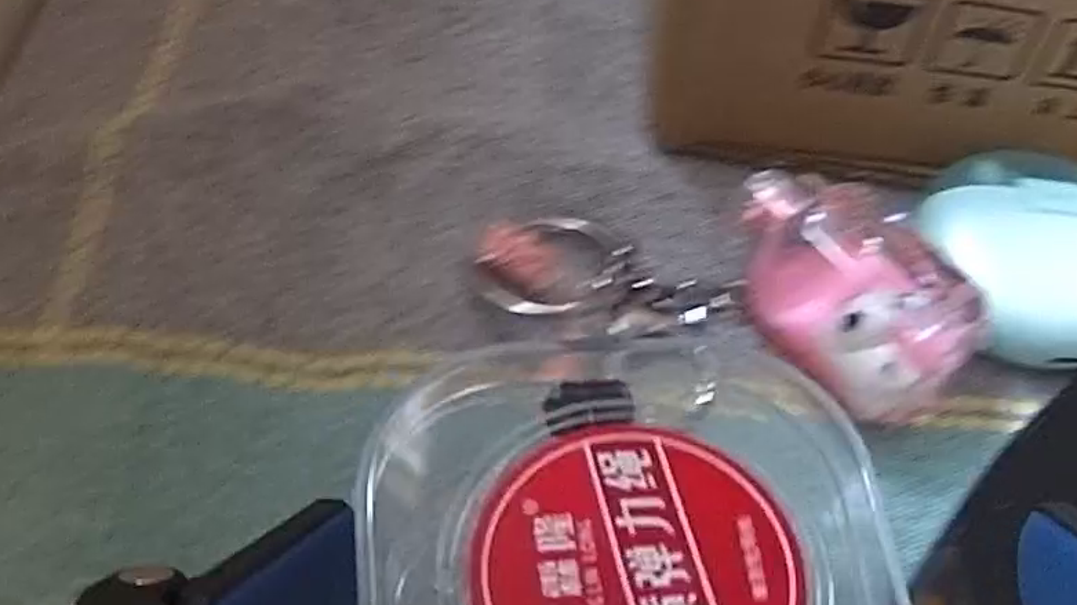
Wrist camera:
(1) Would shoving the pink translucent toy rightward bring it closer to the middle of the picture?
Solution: no
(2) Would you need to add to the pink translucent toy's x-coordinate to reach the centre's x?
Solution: no
